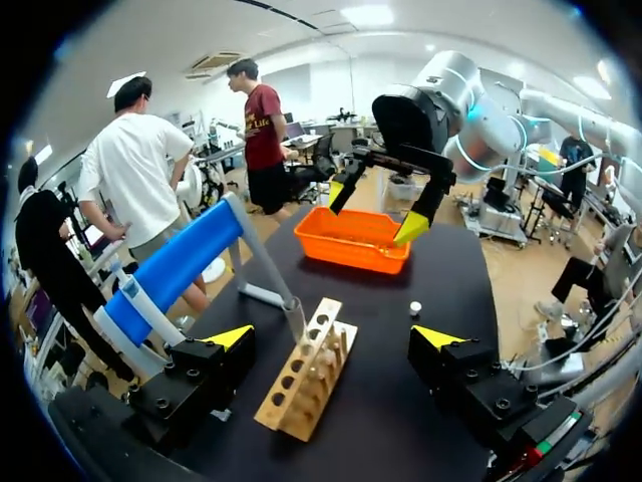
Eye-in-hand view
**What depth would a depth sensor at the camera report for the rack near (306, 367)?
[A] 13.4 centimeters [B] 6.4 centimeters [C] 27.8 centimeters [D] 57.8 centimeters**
C

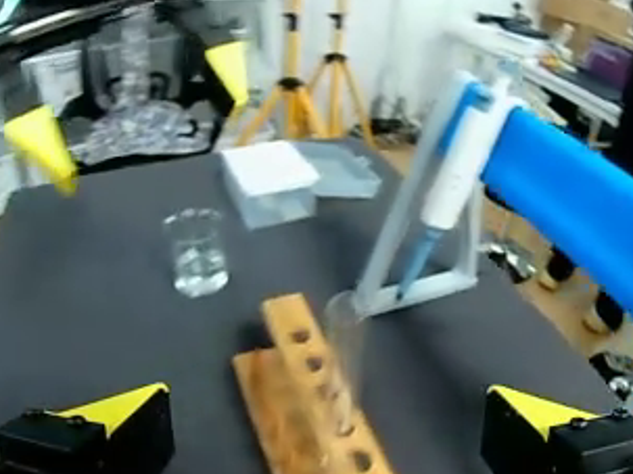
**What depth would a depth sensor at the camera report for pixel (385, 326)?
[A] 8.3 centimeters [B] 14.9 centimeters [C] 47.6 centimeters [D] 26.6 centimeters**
C

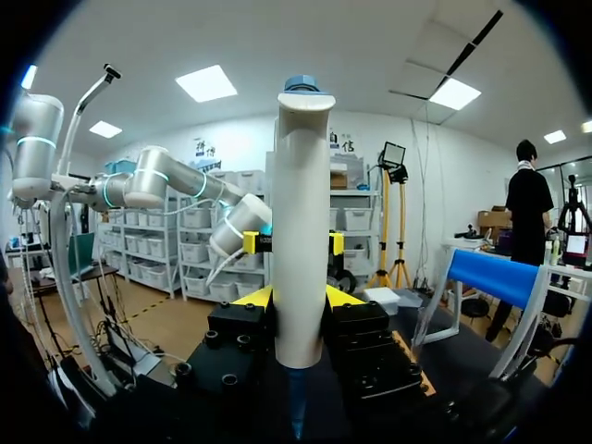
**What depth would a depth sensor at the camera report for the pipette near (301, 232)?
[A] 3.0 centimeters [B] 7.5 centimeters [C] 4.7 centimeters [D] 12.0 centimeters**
B

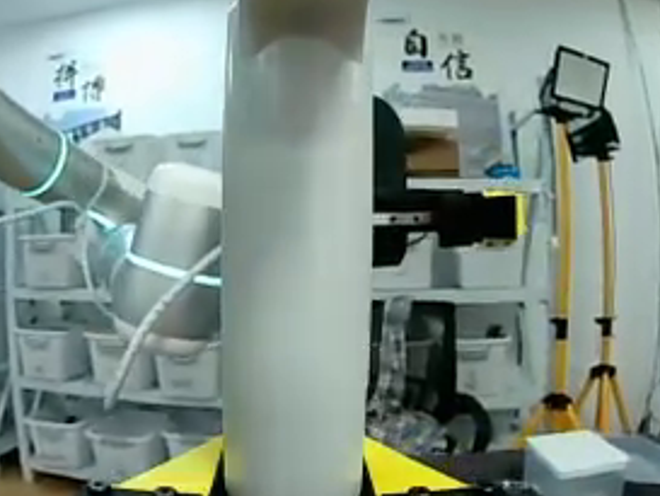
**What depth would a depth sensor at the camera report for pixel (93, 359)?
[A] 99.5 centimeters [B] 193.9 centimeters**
B

